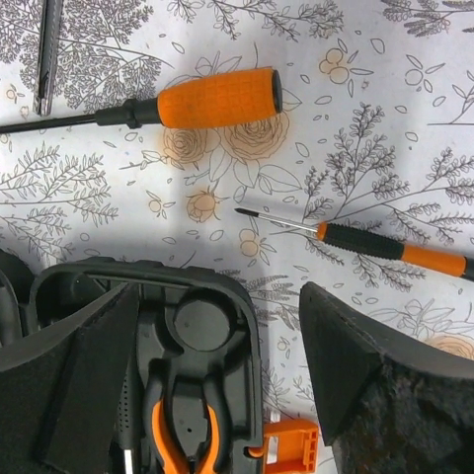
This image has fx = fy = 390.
1. If y counts upward from the bottom of the image, does max(y of the pliers seen at (174,453), y of the orange-handled screwdriver seen at (365,242)) equal the y of the pliers seen at (174,453)?
no
2. If someone viewed this photo upside down, would the pliers seen at (174,453) look higher than the orange-handled screwdriver seen at (365,242) to them?
yes
3. Rotate this picture by 180°. Which side is the orange-handled screwdriver seen at (365,242) on relative to the pliers seen at (174,453), right or left?
left
4. The orange-handled screwdriver seen at (365,242) would vanish from the frame earliest under a pan in which direction, left or right?
left
